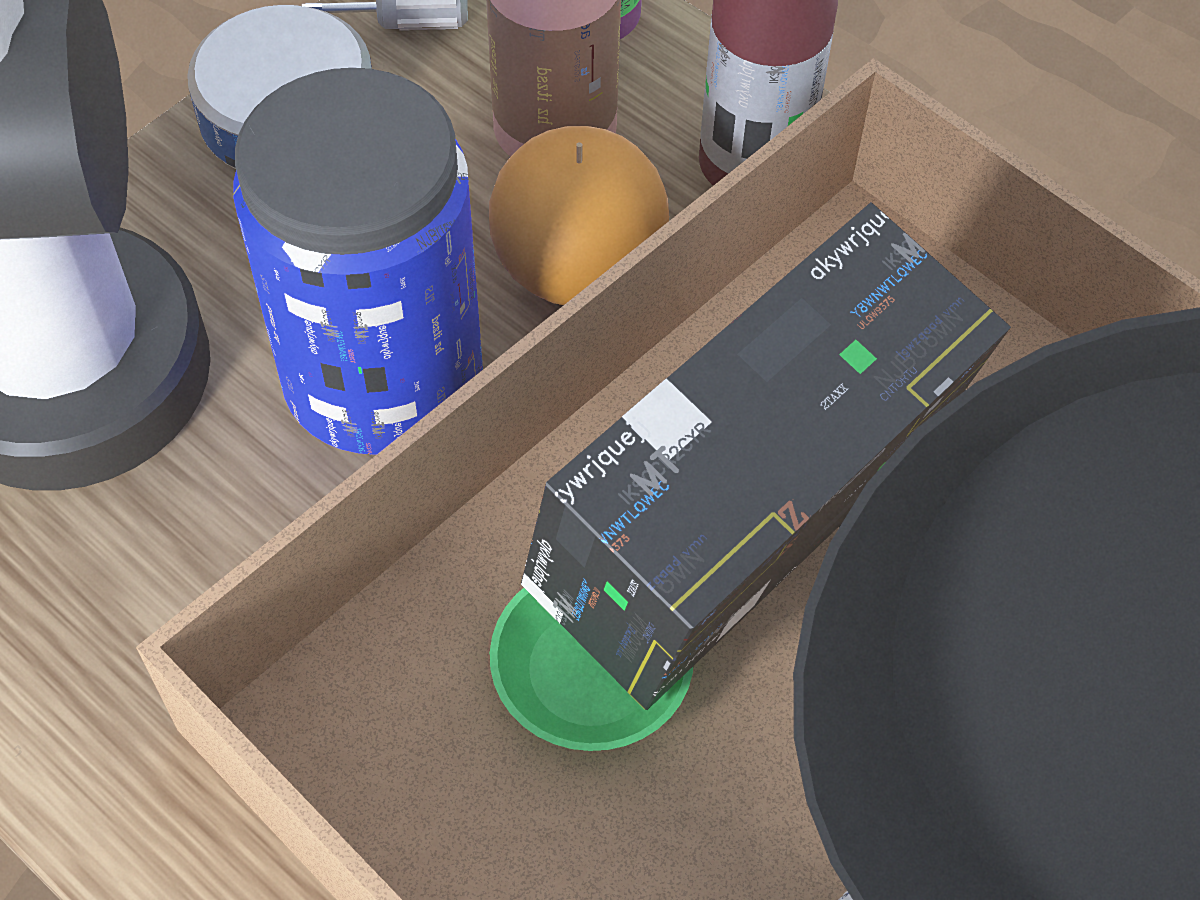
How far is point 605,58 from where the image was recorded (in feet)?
2.528

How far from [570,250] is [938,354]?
177mm

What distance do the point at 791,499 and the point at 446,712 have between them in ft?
0.565

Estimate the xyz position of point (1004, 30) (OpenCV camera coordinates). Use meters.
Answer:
(0.492, -0.510, 2.109)

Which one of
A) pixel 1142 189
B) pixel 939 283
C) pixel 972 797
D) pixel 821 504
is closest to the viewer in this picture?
pixel 972 797

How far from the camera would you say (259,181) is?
61.9cm

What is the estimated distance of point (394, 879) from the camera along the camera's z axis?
2.086 ft

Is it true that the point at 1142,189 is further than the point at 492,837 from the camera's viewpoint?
Yes

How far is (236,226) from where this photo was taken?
0.798 meters

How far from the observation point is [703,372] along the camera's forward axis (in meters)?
0.602

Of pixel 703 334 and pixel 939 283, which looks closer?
pixel 939 283

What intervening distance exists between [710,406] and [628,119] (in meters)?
0.280

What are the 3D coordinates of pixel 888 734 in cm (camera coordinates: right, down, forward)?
(9.1, 8.9, 54.5)

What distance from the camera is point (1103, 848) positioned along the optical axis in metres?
0.546

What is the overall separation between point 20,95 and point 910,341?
315 mm

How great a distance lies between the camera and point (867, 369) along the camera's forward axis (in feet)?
2.004

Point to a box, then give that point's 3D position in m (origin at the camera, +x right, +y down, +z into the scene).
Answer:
[752,452], at (0.052, 0.001, 0.592)

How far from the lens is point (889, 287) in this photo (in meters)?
0.626
